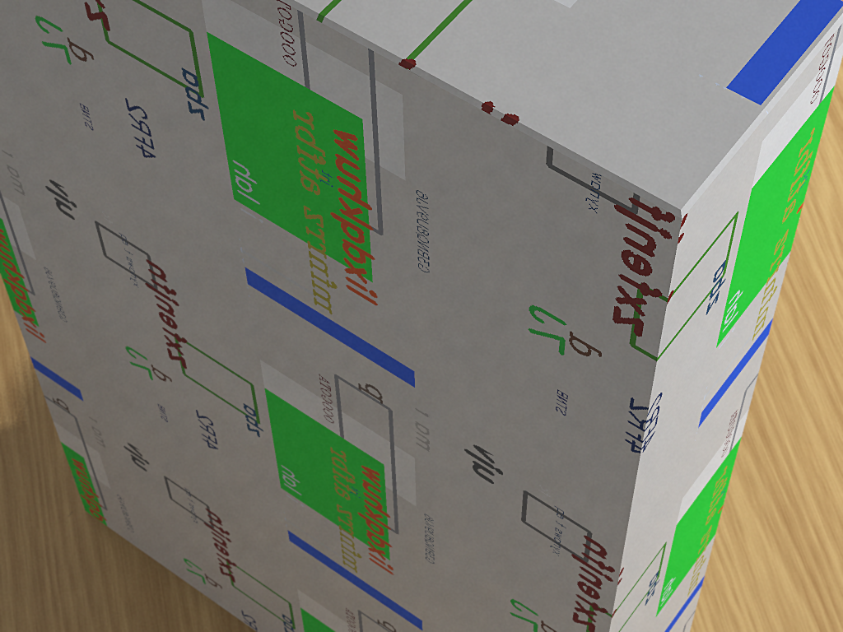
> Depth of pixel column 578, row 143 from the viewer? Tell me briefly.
Close to 27.5 centimeters.
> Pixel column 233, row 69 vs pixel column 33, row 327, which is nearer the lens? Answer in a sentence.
Pixel column 233, row 69 is closer to the camera.
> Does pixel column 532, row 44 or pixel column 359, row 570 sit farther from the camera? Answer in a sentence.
That would be pixel column 359, row 570.
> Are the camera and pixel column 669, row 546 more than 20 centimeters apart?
Yes
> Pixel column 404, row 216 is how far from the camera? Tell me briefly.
Looks like 31.9 centimeters.
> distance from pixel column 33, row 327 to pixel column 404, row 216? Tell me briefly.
Estimated: 19.9 centimeters.
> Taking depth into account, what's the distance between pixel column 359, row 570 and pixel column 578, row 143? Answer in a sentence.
It's about 21.2 centimeters.
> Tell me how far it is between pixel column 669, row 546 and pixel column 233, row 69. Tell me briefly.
15.4 centimeters
